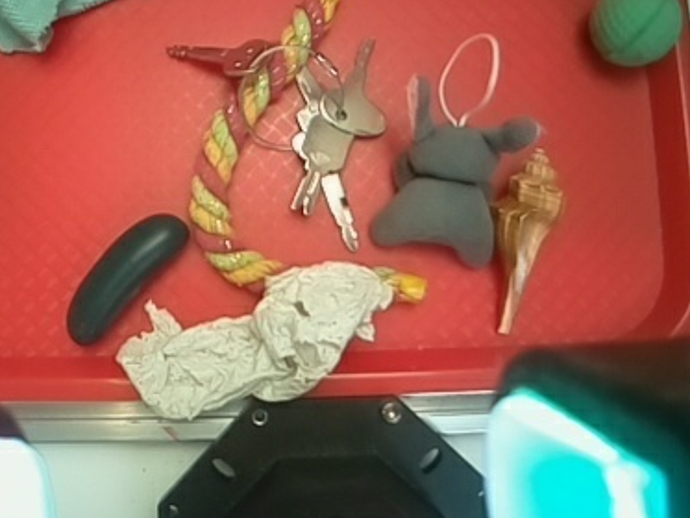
Question: Is the surface at 245,17 out past 200 millimetres from the camera? Reply YES or NO.
Answer: YES.

Question: Is the surface at 272,23 out past 200 millimetres from the camera? Reply YES or NO.
Answer: YES.

Question: Is the surface at 557,224 out past 600 millimetres from the camera? Reply YES or NO.
Answer: NO.

Question: Is the surface at 383,84 out past 230 millimetres from the camera? Reply YES or NO.
Answer: YES.

Question: Is the surface at 674,134 out past 800 millimetres from the camera? Reply YES or NO.
Answer: NO.

